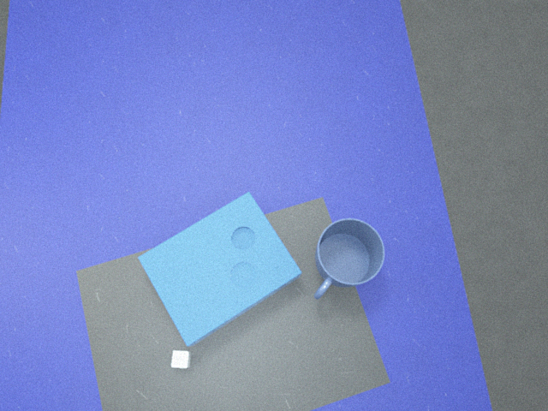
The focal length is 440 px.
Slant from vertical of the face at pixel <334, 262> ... 90°
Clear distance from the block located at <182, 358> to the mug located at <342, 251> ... 207mm
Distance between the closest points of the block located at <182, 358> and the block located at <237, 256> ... 8mm
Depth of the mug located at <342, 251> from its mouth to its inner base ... 75mm
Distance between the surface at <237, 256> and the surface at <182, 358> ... 172mm
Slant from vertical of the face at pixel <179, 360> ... 90°
